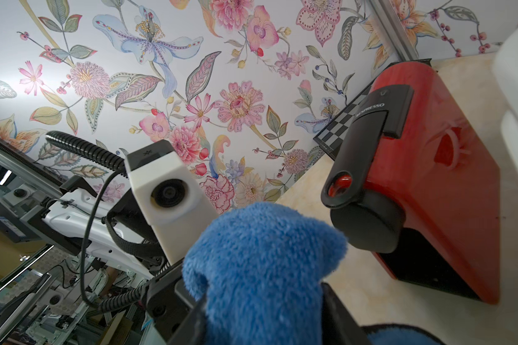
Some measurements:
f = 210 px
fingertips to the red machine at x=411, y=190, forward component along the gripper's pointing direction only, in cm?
9.1 cm.

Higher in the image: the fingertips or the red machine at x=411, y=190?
The red machine at x=411, y=190.

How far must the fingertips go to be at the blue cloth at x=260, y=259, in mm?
34 mm.

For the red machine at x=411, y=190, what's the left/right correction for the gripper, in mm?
Right: 119 mm.

